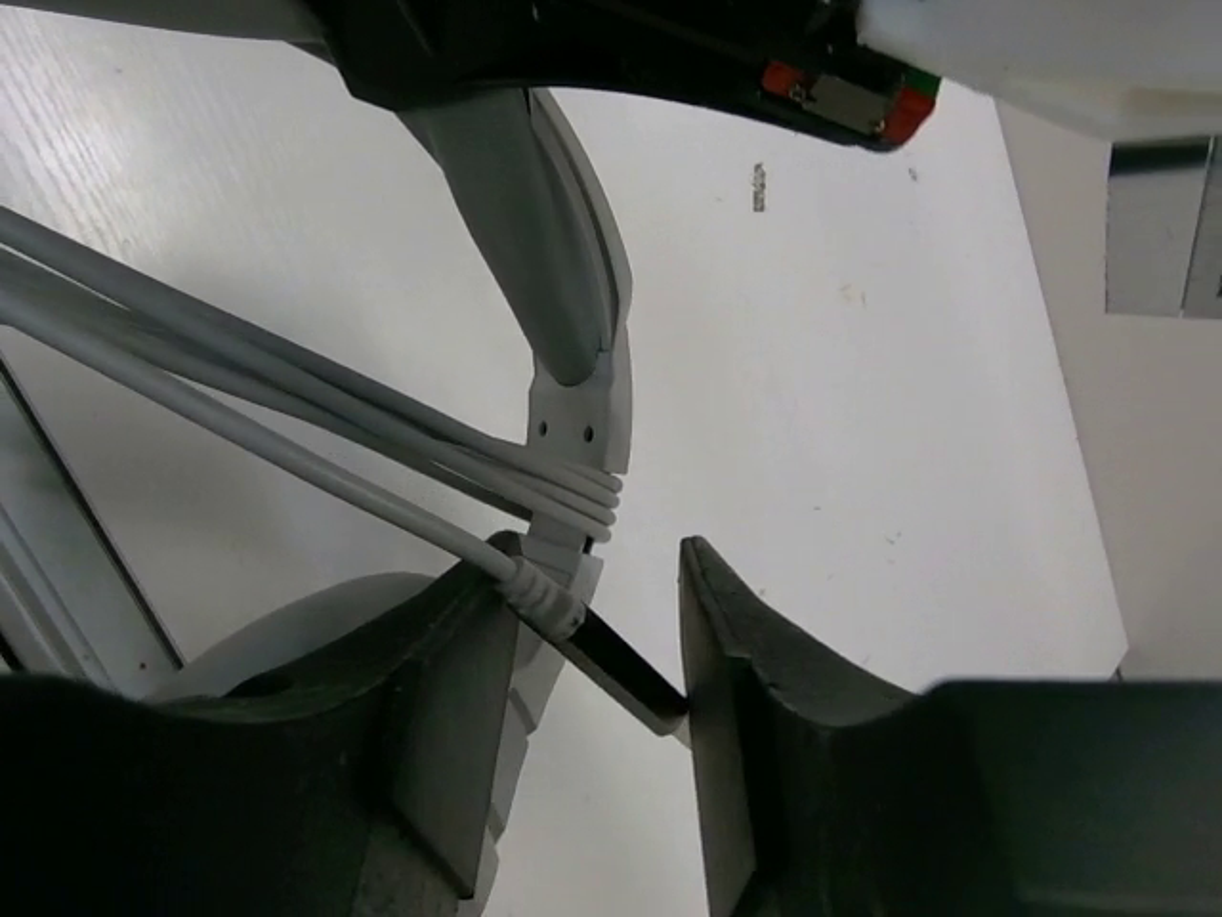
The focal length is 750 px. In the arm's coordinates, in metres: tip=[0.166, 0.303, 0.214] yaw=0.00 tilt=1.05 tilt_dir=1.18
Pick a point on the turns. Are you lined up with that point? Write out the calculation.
Turns: pixel (573, 488)
Going straight down, the gripper lands at: (540, 542)
Gap right in the image ≈ 0.006 m
Gap up in the image ≈ 0.012 m
Image right, in the arm's axes = (cos(yaw), sin(yaw)) = (cos(0.00), sin(0.00)) = (1.000, 0.000)
Image up, in the arm's axes = (-sin(yaw), cos(yaw)) = (0.000, 1.000)
Move = gap right × image right + gap up × image up = 0.006 × (1.000, 0.000) + 0.012 × (0.000, 1.000) = (0.006, 0.012) m
New position = tip + move = (0.166, 0.303) + (0.006, 0.012) = (0.172, 0.315) m
Length of the move = √(0.006² + 0.012²) = 0.013 m
Lined up (within 0.02 m)? 0.013 < 0.02, so yes
